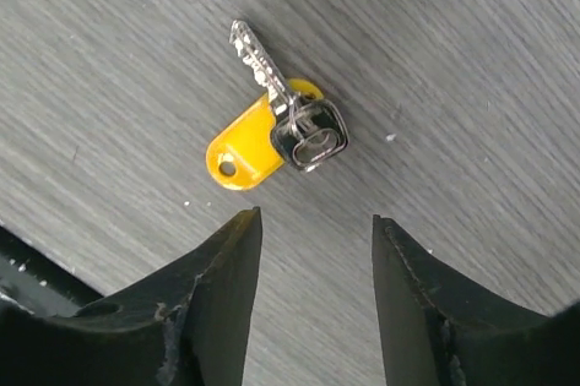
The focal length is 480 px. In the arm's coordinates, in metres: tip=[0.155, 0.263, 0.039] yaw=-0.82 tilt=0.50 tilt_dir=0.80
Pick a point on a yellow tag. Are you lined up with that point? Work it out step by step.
Yellow tag: at (243, 157)
Going straight down, the gripper lands at: (317, 193)
Offset right in the picture ~ -0.025 m
Offset up in the picture ~ 0.015 m
Picture right, in the arm's axes = (cos(yaw), sin(yaw)) = (cos(-0.82), sin(-0.82)) = (0.682, -0.731)
Picture up, in the arm's axes = (-sin(yaw), cos(yaw)) = (0.731, 0.682)
Move = offset right * picture right + offset up * picture up = -0.025 * (0.682, -0.731) + 0.015 * (0.731, 0.682) = (-0.006, 0.029) m
Target = tip + move = (0.155, 0.263) + (-0.006, 0.029) = (0.149, 0.292) m
Distance to move = sqrt((-0.006)**2 + 0.029**2) = 0.030 m
Lined up (within 0.02 m)? 0.030 >= 0.02, so no
